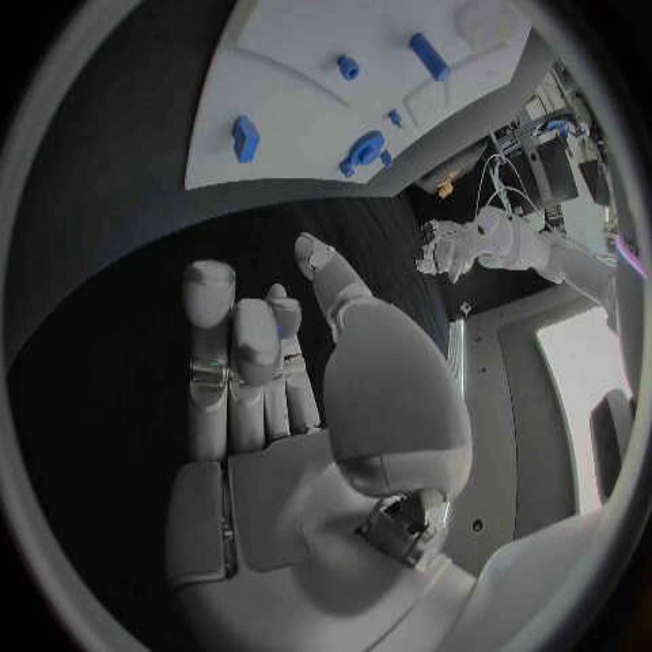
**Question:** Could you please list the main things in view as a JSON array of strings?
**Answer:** ["robot hand in the foreground", "second robot hand and arm", "white work surface", "blue parts", "cables"]

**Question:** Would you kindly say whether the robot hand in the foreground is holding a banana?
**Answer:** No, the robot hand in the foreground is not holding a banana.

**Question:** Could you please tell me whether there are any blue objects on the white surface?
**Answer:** Yes, there are several blue objects on the white surface.

**Question:** Which has more distance from the camera: the spot at pixel (x=461, y=242) or the point seen at (x=364, y=151)?
**Answer:** spot at pixel (x=461, y=242)

